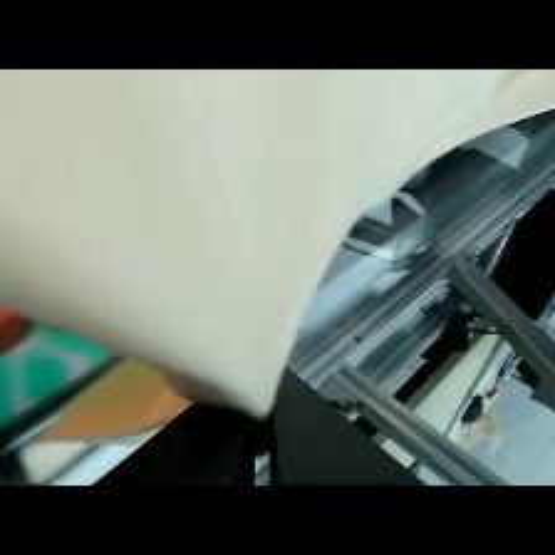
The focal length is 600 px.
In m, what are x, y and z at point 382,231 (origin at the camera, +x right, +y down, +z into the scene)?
(0.088, -0.039, 0.424)

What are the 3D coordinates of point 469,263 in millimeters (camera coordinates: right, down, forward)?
(199, -22, 562)

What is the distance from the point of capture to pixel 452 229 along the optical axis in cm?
54.6

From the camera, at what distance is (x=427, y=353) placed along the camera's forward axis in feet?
2.296

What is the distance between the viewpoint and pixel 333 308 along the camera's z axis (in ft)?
1.419

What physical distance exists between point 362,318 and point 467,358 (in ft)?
1.110

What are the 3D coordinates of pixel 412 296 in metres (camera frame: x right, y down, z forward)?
(0.138, 0.008, 0.533)

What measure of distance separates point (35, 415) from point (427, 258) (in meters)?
0.388

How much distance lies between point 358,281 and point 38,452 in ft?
0.821

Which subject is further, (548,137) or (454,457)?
(548,137)

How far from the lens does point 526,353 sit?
494 millimetres

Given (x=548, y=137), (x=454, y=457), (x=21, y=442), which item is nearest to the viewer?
(x=21, y=442)

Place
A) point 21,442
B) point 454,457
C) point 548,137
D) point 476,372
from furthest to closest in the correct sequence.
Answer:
point 476,372
point 548,137
point 454,457
point 21,442

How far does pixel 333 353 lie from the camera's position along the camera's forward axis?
47.9 cm

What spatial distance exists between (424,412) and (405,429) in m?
0.340

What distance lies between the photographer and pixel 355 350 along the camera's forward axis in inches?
19.16

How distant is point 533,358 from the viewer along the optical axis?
48.8 cm

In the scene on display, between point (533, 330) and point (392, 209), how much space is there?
190 mm

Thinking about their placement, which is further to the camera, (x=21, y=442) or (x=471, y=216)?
(x=471, y=216)

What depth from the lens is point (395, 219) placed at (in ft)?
1.416

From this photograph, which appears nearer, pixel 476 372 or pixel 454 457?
pixel 454 457

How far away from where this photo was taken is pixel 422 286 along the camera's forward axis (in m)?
0.542

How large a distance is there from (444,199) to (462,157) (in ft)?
0.113
